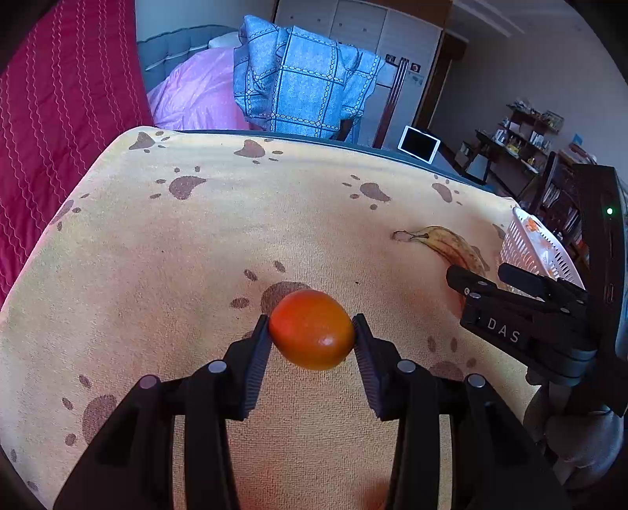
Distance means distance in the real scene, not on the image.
Measured point to point, pixel [120, 201] and pixel [349, 326] are 252 millimeters apart.
Pixel [435, 388] is at a depth of 60 millimeters.
The camera is separated from pixel [420, 152] by 1258 millimeters.
